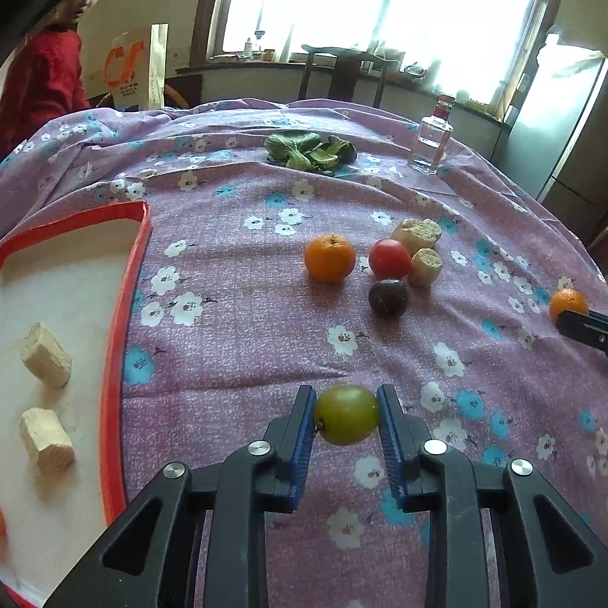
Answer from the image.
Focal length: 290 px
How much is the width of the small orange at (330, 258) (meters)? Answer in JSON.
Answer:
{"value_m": 0.036}
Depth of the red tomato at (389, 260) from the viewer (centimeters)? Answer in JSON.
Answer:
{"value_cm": 20.8}
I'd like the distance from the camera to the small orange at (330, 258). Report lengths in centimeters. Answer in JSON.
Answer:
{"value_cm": 19.2}
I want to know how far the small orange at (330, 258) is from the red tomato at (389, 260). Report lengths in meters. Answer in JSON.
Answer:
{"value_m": 0.046}
